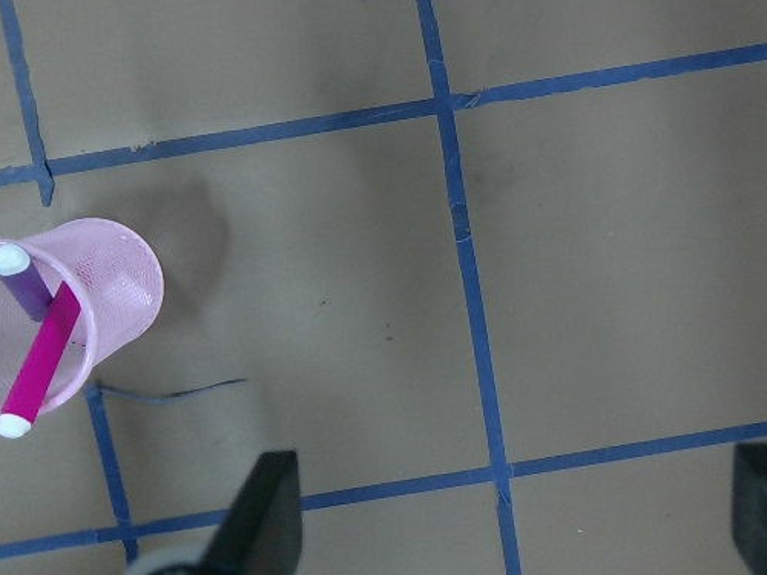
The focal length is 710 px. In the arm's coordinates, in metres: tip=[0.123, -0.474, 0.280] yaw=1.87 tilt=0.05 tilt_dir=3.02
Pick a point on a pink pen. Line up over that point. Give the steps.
Pink pen: pixel (17, 414)
Spot straight below the gripper: (470, 269)
Error right in the image ≈ -0.212 m
Error up in the image ≈ -0.043 m
Image right, in the arm's axes = (cos(yaw), sin(yaw)) = (cos(1.87), sin(1.87)) = (-0.295, 0.956)
Image up, in the arm's axes = (-sin(yaw), cos(yaw)) = (-0.956, -0.295)
Move = error right × image right + error up × image up = -0.212 × (-0.295, 0.956) + (-0.043) × (-0.956, -0.295) = (0.104, -0.190) m
New position = tip + move = (0.123, -0.474) + (0.104, -0.190) = (0.227, -0.664) m
Length of the move = √(0.104² + (-0.190)²) = 0.217 m
Lined up already (within 0.02 m)? 0.217 ≥ 0.02, so no
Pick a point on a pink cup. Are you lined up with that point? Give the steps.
Pink cup: pixel (106, 264)
Spot straight below the gripper: (470, 269)
Error right in the image ≈ -0.198 m
Error up in the image ≈ 0.016 m
Image right, in the arm's axes = (cos(yaw), sin(yaw)) = (cos(1.87), sin(1.87)) = (-0.295, 0.956)
Image up, in the arm's axes = (-sin(yaw), cos(yaw)) = (-0.956, -0.295)
Move = error right × image right + error up × image up = -0.198 × (-0.295, 0.956) + 0.016 × (-0.956, -0.295) = (0.043, -0.194) m
New position = tip + move = (0.123, -0.474) + (0.043, -0.194) = (0.166, -0.668) m
Length of the move = √(0.043² + (-0.194)²) = 0.199 m
Lined up (within 0.02 m)? 0.199 ≥ 0.02, so no
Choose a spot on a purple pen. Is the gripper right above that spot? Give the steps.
Purple pen: pixel (14, 267)
Spot straight below the gripper: (470, 269)
Error right in the image ≈ -0.216 m
Error up in the image ≈ 0.023 m
Image right, in the arm's axes = (cos(yaw), sin(yaw)) = (cos(1.87), sin(1.87)) = (-0.295, 0.956)
Image up, in the arm's axes = (-sin(yaw), cos(yaw)) = (-0.956, -0.295)
Move = error right × image right + error up × image up = -0.216 × (-0.295, 0.956) + 0.023 × (-0.956, -0.295) = (0.042, -0.213) m
New position = tip + move = (0.123, -0.474) + (0.042, -0.213) = (0.165, -0.687) m
Length of the move = √(0.042² + (-0.213)²) = 0.217 m
Lined up (within 0.02 m)? 0.217 ≥ 0.02, so no
